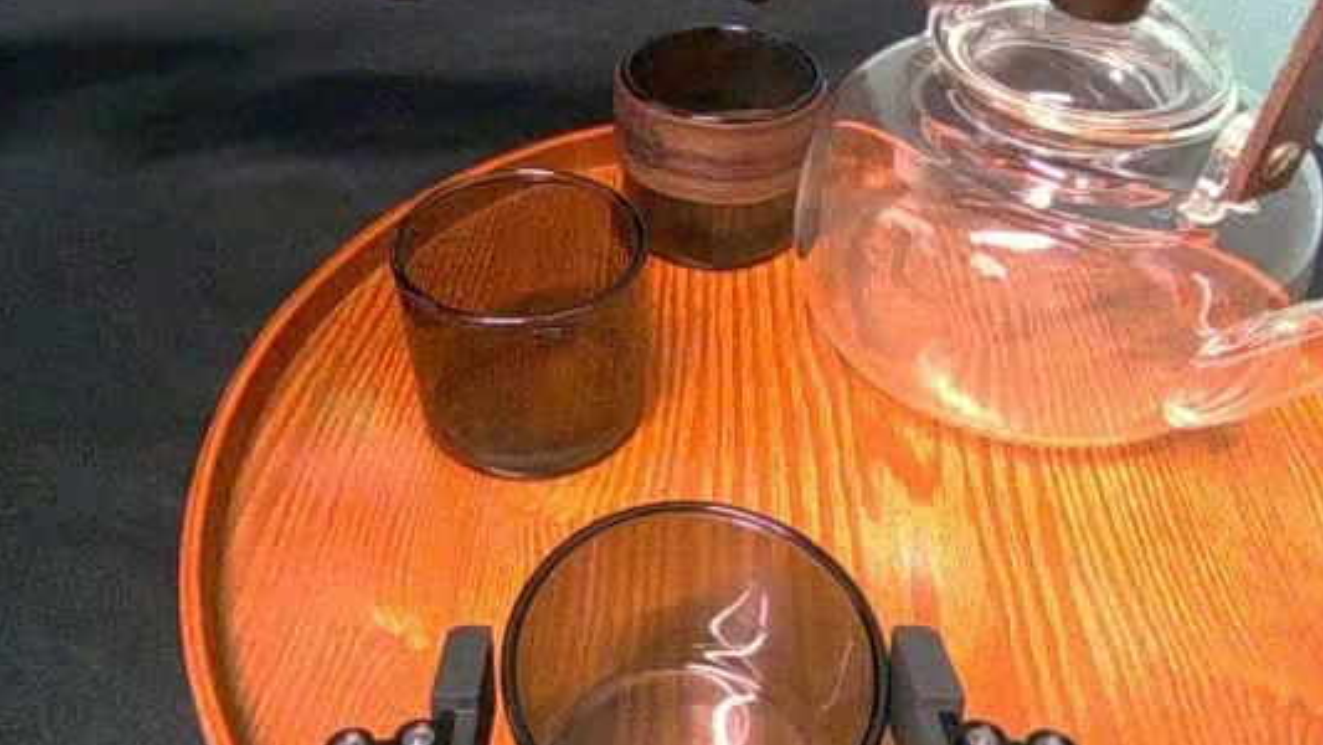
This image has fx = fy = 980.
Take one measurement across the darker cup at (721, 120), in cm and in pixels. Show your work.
Actual span ~ 8.9 cm
Endpoints: (721, 26), (721, 269)
Span in the image = 269 - 26 = 243 px
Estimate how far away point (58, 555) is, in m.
0.255
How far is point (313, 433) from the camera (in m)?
0.282
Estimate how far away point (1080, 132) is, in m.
0.237
